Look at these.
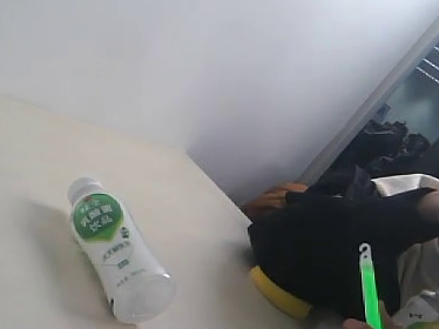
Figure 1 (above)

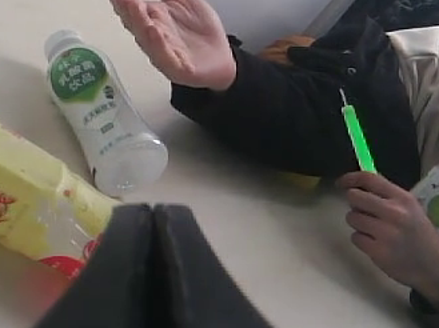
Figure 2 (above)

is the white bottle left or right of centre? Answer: left
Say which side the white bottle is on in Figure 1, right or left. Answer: left
